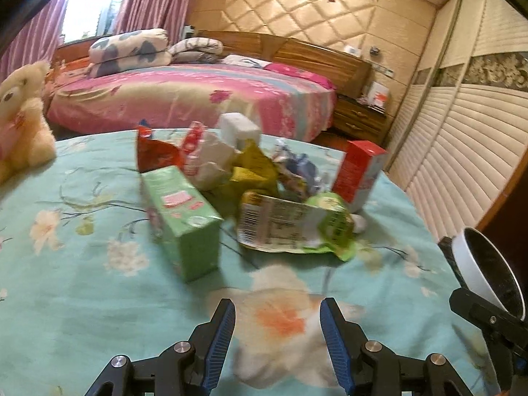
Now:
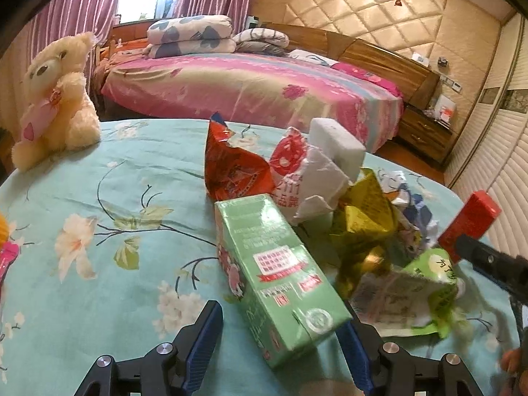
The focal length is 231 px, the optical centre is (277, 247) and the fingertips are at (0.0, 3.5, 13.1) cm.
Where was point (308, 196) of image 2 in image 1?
[204, 163]
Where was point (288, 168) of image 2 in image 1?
[193, 149]
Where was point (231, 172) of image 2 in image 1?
[155, 160]
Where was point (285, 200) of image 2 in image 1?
[191, 171]
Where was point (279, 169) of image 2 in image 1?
[186, 151]
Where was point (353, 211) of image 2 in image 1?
[239, 169]
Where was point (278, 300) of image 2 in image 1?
[174, 216]
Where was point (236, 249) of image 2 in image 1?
[152, 197]
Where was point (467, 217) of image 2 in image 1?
[350, 162]
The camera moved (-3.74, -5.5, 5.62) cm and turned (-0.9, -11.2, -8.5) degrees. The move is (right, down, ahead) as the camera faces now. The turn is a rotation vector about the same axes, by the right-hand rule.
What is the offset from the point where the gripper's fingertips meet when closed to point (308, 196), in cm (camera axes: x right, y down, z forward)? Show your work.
In image 1: (204, 163)
Lens distortion: too large to triangulate
Depth ≈ 16.1 cm
Right of the camera ≈ 2.2 cm
Down from the camera ≈ -3.7 cm
From the fingertips = (right, down, depth) - fingertips = (2.2, -3.7, 16.1) - (0.0, 3.5, 13.1) = (2.2, -7.2, 3.0) cm
Would the fingertips close on that exact spot? no
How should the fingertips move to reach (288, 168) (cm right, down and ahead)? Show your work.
In image 1: (193, 149)
Lens distortion: too large to triangulate
Depth ≈ 16.3 cm
Right of the camera ≈ 0.8 cm
Down from the camera ≈ -5.9 cm
From the fingertips = (right, down, depth) - fingertips = (0.8, -5.9, 16.3) - (0.0, 3.5, 13.1) = (0.8, -9.4, 3.2) cm
Would the fingertips close on that exact spot? no
